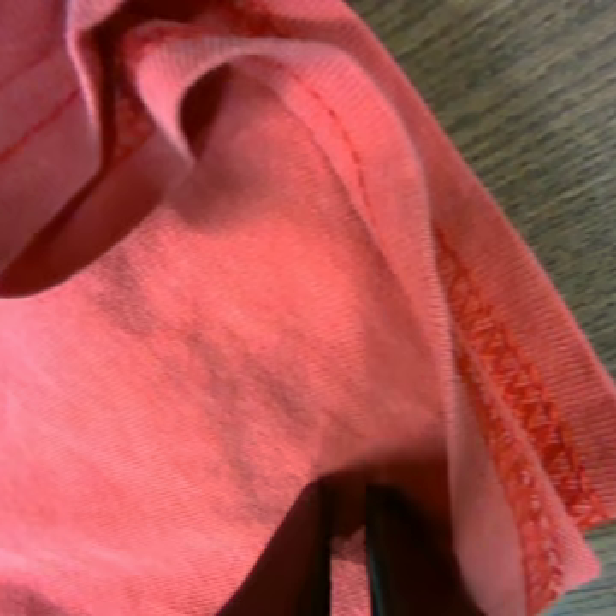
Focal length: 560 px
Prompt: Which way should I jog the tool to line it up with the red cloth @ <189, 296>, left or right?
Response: Left

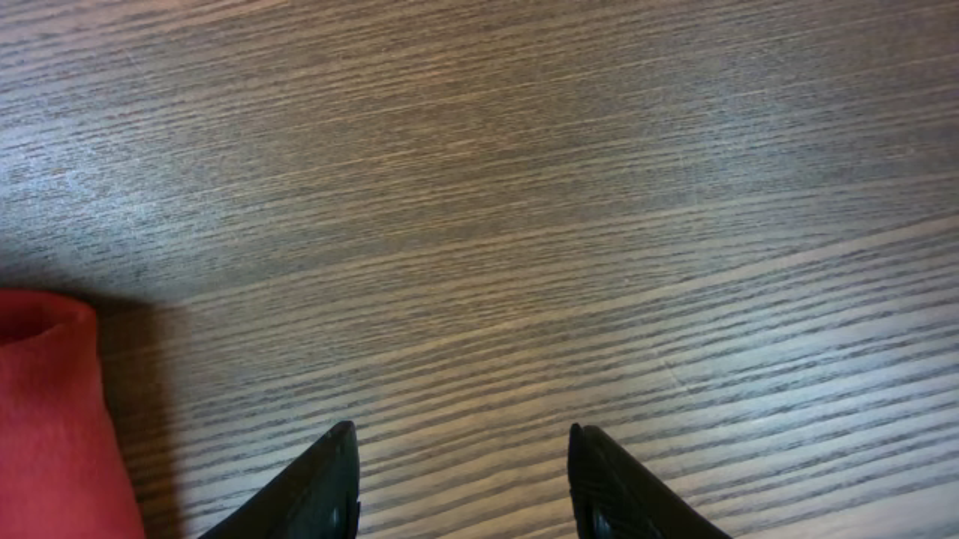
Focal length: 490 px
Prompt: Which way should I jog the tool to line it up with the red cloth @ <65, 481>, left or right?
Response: Left

